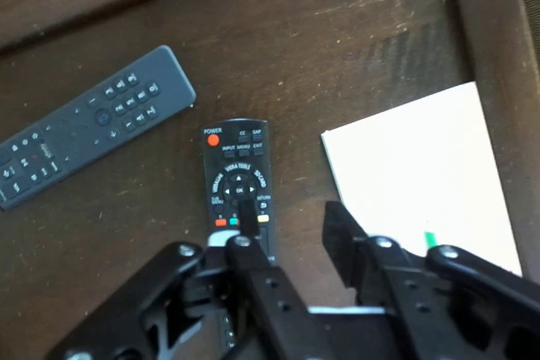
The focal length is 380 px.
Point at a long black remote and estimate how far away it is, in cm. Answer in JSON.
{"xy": [244, 161], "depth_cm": 27.5}
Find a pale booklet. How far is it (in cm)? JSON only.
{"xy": [422, 173], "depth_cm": 30.4}
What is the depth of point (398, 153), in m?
0.301
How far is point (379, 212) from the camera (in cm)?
30.8
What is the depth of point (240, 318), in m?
0.109
